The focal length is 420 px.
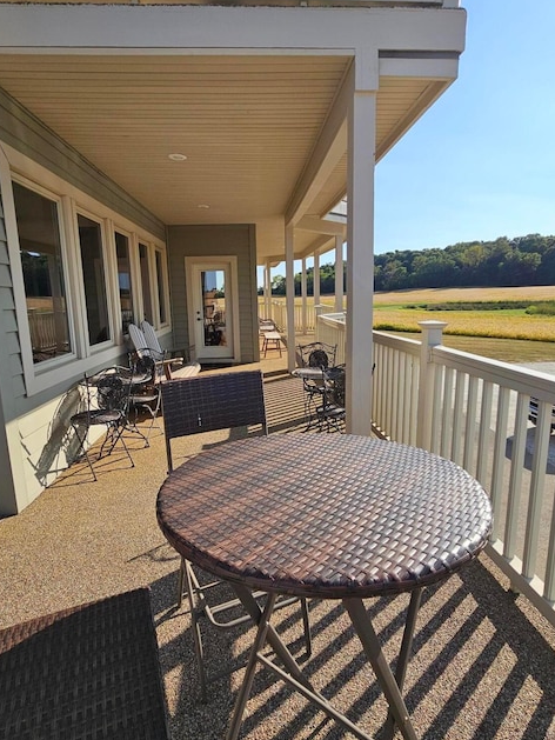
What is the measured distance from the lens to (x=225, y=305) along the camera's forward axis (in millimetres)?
8191

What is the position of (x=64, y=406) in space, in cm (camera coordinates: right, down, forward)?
(-180, 30, 348)

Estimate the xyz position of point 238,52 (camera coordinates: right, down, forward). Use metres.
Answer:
(-0.23, -1.83, 2.37)

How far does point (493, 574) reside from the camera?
6.75 ft

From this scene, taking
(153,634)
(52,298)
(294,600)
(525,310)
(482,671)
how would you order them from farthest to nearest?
(525,310)
(52,298)
(294,600)
(482,671)
(153,634)

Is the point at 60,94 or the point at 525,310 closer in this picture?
the point at 60,94

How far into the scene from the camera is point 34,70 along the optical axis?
2495mm

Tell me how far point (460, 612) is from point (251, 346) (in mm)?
6813

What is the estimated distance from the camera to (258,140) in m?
3.76

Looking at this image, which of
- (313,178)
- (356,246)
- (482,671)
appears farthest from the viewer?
(313,178)

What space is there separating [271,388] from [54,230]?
11.1ft

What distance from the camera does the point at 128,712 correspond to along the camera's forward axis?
87 centimetres

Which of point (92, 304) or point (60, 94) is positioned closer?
point (60, 94)

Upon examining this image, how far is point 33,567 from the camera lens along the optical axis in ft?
7.08

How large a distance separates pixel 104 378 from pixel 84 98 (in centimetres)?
222

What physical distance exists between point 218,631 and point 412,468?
1.09 metres

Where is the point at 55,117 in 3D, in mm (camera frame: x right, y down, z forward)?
(-1704, -1943, 3135)

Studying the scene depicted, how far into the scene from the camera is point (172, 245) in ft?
25.6

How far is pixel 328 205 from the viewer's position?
6.19m

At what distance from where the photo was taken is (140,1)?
7.70 feet

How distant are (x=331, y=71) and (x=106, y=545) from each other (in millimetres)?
3161

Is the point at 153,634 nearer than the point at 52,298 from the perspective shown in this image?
Yes

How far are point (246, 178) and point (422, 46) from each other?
2.78m
